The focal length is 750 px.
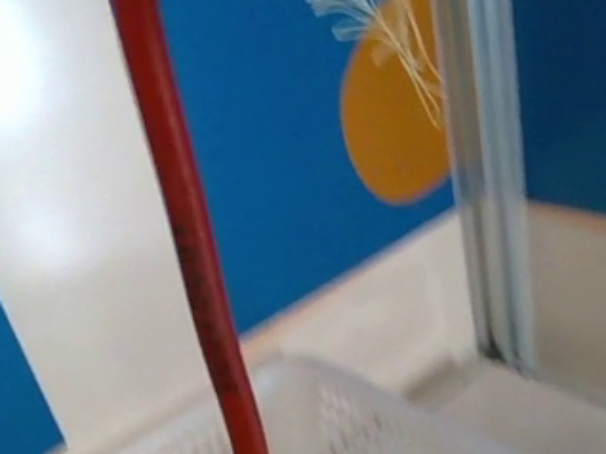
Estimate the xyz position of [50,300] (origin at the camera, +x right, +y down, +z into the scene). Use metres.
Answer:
(-0.152, 0.044, 0.439)

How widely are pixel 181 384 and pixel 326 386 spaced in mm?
101

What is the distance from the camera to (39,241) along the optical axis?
1.405ft

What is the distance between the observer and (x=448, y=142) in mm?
633

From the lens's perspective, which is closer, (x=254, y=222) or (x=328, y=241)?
(x=254, y=222)

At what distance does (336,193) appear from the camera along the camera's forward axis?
1.858 ft

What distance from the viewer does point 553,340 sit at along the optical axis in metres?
0.684

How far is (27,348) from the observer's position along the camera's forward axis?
0.435 m

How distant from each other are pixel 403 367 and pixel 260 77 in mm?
295

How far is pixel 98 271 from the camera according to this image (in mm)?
456

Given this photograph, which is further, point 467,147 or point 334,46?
point 467,147

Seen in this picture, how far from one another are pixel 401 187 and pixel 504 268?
0.132 metres

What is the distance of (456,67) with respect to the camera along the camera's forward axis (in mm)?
608

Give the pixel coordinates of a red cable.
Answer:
[187,227]

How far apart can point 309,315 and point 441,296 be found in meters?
0.151

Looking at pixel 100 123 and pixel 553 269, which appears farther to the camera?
pixel 553 269

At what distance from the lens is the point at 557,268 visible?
650 mm

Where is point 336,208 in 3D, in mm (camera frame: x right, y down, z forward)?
(24, -13, 570)
